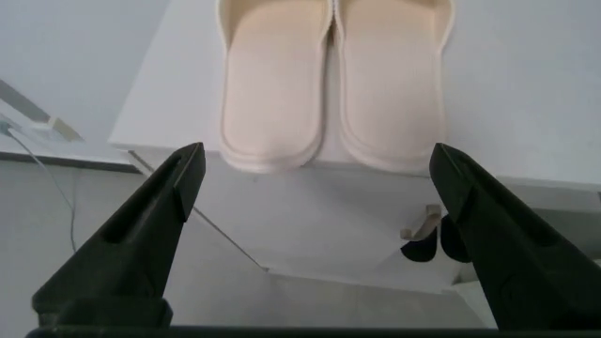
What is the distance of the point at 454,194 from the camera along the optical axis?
0.108 meters

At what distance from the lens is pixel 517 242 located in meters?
0.078

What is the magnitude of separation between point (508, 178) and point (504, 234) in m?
0.168

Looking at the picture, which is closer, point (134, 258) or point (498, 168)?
point (134, 258)

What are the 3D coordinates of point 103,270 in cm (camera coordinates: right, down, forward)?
(-4.3, 2.3, 6.7)

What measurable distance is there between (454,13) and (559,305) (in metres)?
0.238

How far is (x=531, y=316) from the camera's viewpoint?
0.239 ft

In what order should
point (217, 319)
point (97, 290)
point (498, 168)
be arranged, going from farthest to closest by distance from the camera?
point (217, 319)
point (498, 168)
point (97, 290)

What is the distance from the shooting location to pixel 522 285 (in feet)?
0.248

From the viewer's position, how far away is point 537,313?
0.232 feet

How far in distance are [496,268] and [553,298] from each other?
0.020 m

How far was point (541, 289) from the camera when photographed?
0.229 feet

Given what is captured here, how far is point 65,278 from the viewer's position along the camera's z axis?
0.212 feet

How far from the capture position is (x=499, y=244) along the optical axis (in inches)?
3.35

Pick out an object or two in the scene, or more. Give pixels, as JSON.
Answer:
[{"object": "cream slippers", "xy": [282, 89]}]

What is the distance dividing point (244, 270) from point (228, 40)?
2.213 feet

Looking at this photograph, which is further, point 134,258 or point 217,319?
point 217,319

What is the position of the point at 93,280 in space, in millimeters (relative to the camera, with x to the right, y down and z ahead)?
(-44, 24, 65)
